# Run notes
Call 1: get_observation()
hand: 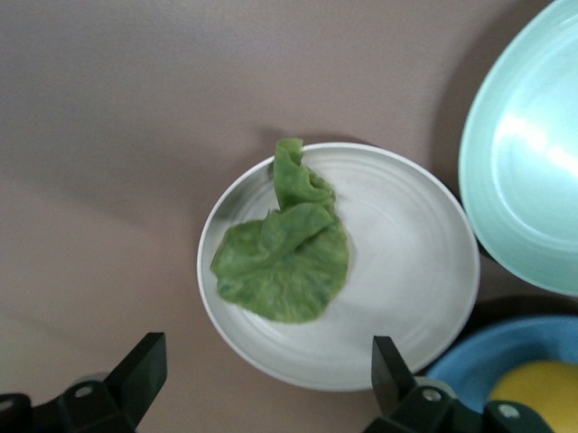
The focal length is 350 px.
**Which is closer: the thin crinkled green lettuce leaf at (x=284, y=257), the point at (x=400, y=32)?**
the point at (x=400, y=32)

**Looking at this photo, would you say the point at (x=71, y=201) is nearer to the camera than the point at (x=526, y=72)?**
nope

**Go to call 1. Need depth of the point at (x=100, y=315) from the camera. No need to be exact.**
0.31 m

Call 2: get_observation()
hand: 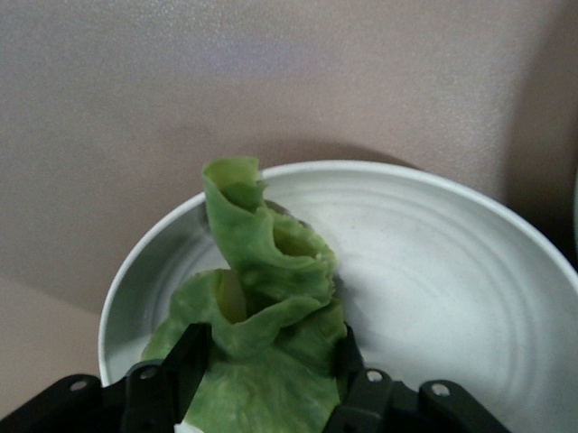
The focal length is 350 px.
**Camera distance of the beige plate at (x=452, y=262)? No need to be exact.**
0.13 m

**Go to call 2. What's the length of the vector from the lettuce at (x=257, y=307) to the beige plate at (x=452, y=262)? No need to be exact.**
0.07 m

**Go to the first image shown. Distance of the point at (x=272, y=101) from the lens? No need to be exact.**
0.24 m

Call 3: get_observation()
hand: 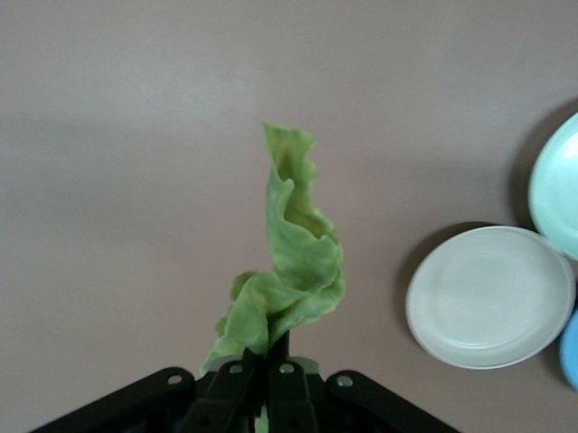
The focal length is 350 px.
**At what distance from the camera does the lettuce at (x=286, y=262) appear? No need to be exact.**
0.13 m

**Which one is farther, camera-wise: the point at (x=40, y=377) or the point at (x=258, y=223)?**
the point at (x=40, y=377)

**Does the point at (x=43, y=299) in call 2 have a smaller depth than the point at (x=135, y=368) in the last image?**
yep

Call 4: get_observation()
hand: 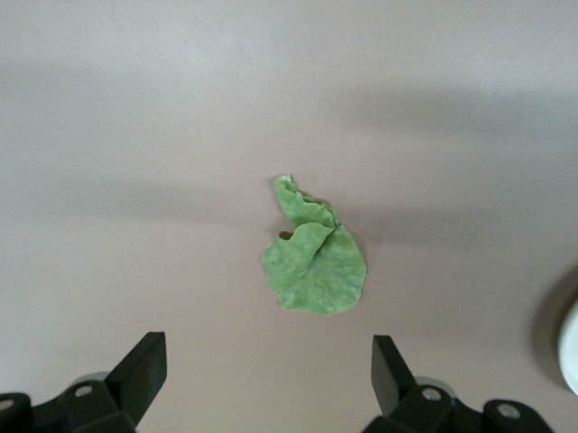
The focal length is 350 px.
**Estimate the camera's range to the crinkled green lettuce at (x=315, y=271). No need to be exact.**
0.35 m

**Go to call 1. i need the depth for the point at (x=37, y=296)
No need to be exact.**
0.31 m

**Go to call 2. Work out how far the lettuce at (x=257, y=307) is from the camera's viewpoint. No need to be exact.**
0.13 m

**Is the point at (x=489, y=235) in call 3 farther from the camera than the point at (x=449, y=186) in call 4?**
yep

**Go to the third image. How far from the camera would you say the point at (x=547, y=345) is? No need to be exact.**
0.47 m

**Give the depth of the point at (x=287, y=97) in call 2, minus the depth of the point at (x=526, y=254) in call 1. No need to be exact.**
-0.11 m

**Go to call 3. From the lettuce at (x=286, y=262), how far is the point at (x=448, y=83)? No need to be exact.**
0.37 m

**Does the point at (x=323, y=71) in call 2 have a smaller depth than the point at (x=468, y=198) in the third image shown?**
yep

